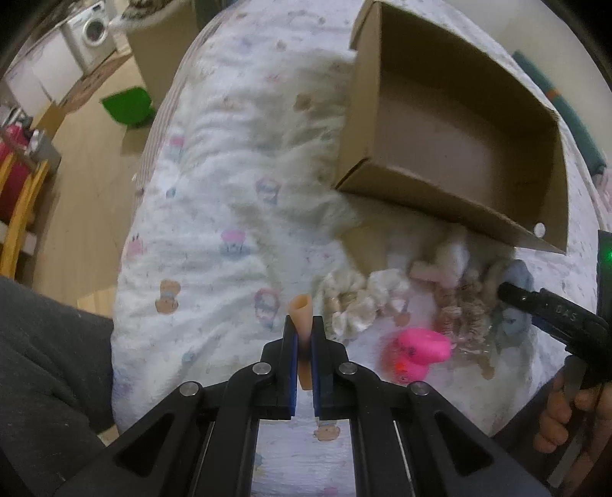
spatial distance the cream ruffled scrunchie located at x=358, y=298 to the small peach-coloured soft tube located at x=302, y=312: 69 mm
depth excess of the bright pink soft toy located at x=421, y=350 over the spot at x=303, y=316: 44 mm
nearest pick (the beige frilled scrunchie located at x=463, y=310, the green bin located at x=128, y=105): the beige frilled scrunchie
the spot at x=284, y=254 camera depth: 180 mm
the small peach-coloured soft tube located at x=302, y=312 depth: 105 mm
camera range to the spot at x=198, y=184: 178 mm
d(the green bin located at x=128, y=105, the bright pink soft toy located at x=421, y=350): 1190 mm
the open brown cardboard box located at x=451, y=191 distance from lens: 127 mm
